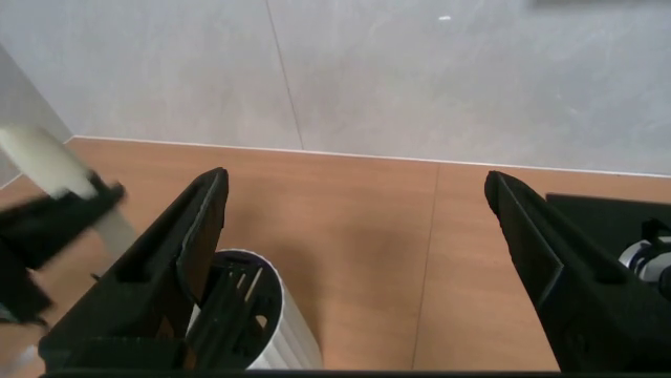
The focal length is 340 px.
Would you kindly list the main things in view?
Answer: Gripper fingers, ribbed container, wooden surface, grey wall, blurry object at left
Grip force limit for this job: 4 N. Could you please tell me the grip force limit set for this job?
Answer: 4 N
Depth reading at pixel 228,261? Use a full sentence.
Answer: Along the camera's viewing axis, pixel 228,261 is 372 mm out.
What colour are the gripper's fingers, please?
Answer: Black
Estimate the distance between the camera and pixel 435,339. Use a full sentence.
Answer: The camera is separated from pixel 435,339 by 481 mm.
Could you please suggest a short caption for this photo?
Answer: Gripper above a tabletop container
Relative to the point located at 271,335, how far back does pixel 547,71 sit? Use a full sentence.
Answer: The additional distance from the camera to pixel 547,71, beyond the point located at 271,335, is 256 mm.
